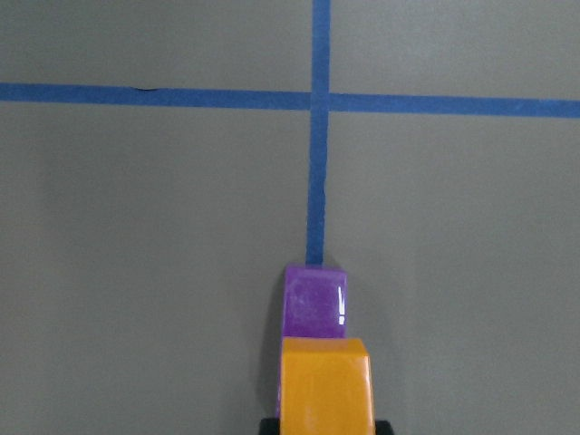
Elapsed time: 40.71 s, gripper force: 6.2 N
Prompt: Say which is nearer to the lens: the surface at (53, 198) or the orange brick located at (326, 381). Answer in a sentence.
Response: That's the orange brick located at (326, 381).

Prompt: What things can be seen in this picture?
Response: An orange block, a purple block, blue lines on a grey surface, and dark gripper tips

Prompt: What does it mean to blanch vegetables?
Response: Boil them briefly, then cool them in ice water

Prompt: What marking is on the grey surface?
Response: Blue lines that cross

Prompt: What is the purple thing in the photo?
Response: It looks like a rectangular block.

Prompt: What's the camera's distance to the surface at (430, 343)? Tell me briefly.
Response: About 23.2 centimetres.

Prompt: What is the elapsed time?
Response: 40.71 s

